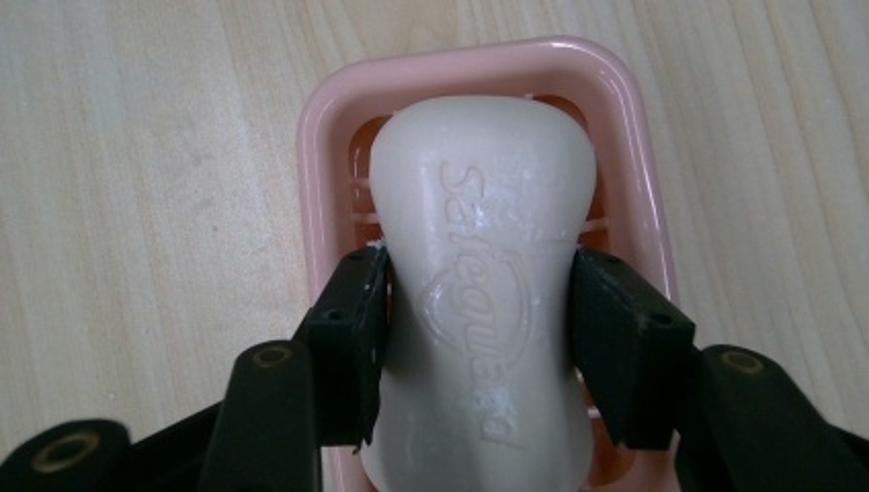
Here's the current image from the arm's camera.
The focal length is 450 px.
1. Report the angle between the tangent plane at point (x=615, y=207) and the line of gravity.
Around 26°
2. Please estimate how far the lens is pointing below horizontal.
Around 86°
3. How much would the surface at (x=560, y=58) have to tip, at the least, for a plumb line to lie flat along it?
Around 79°
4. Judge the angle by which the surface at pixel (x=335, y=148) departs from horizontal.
Around 29°
